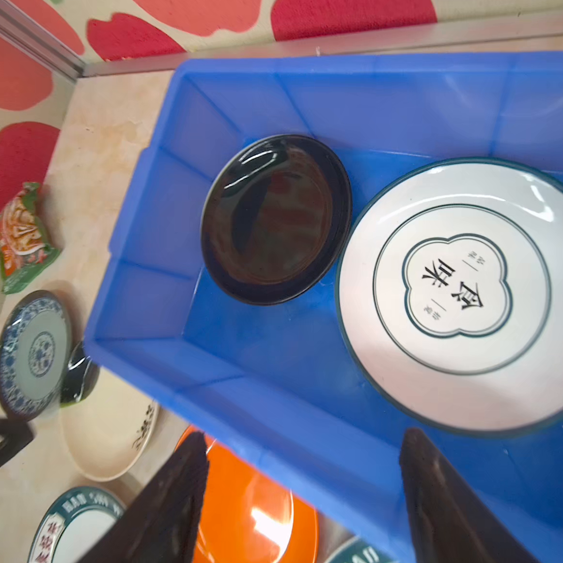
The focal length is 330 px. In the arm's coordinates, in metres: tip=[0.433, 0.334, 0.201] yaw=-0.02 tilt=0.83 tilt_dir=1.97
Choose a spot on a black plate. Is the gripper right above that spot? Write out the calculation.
Black plate: at (277, 212)
Going straight down, the gripper lands at: (386, 396)
Gap right in the image: about -0.088 m
Gap up in the image: about 0.144 m
Image right, in the arm's axes = (cos(yaw), sin(yaw)) = (cos(-0.02), sin(-0.02)) = (1.000, -0.020)
Image up, in the arm's axes = (-sin(yaw), cos(yaw)) = (0.020, 1.000)
Move = gap right * image right + gap up * image up = -0.088 * (1.000, -0.020) + 0.144 * (0.020, 1.000) = (-0.085, 0.146) m
Goal = tip + move = (0.433, 0.334) + (-0.085, 0.146) = (0.348, 0.480) m
Length of the move = sqrt((-0.085)^2 + 0.146^2) = 0.169 m
Lined up (within 0.02 m)? 0.169 >= 0.02, so no
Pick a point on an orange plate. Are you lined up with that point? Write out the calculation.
Orange plate: at (242, 493)
Going straight down, the gripper lands at: (386, 396)
Gap right in the image: about -0.133 m
Gap up in the image: about -0.082 m
Image right, in the arm's axes = (cos(yaw), sin(yaw)) = (cos(-0.02), sin(-0.02)) = (1.000, -0.020)
Image up, in the arm's axes = (-sin(yaw), cos(yaw)) = (0.020, 1.000)
Move = gap right * image right + gap up * image up = -0.133 * (1.000, -0.020) + (-0.082) * (0.020, 1.000) = (-0.135, -0.079) m
Goal = tip + move = (0.433, 0.334) + (-0.135, -0.079) = (0.298, 0.255) m
Length of the move = sqrt((-0.135)^2 + (-0.079)^2) = 0.156 m
Lined up (within 0.02 m)? 0.156 >= 0.02, so no
